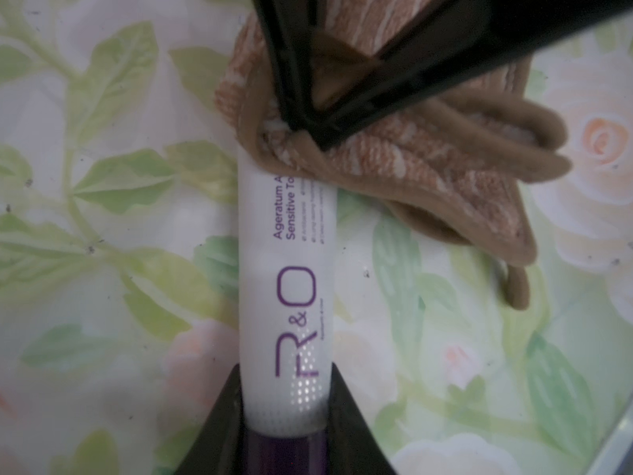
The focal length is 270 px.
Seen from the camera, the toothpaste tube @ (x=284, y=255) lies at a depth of 8.5 cm.
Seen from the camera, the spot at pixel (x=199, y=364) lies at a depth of 9.0 cm.
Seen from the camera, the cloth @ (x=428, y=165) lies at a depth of 9.0 cm.
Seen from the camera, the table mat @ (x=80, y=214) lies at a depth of 8.8 cm.
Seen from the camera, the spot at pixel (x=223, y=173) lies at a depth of 10.1 cm.
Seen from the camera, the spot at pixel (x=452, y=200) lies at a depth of 9.0 cm.
